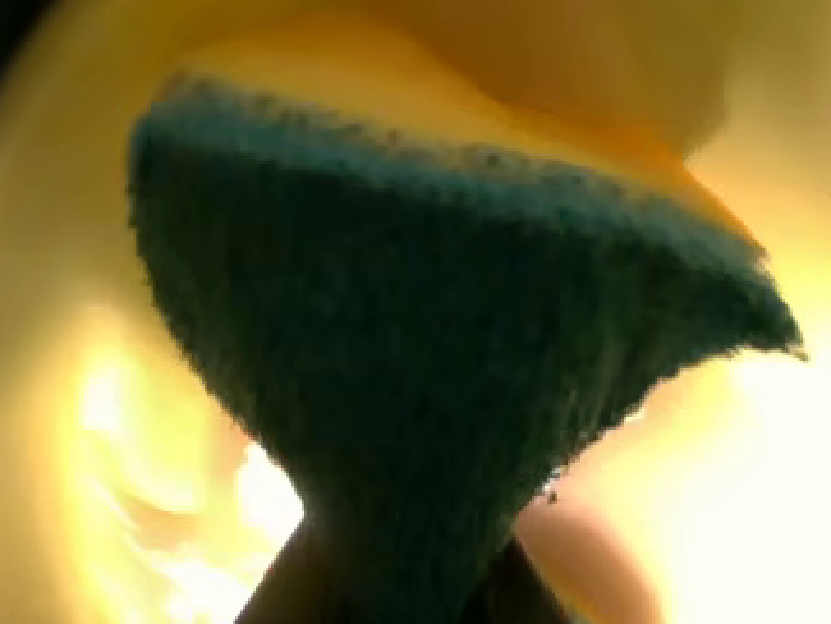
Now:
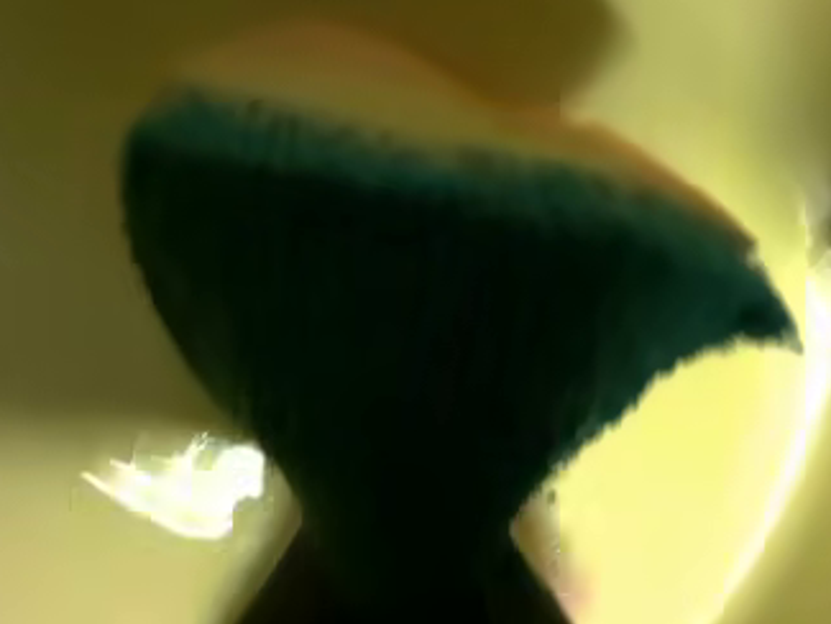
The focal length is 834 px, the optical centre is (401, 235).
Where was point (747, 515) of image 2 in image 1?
out of view
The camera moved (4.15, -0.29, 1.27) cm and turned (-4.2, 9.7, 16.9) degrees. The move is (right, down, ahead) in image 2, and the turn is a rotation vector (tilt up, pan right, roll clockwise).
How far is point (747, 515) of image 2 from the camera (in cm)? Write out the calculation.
Match in image 1: out of view, so can't triangulate
Depth by eye ~ 14.0 cm
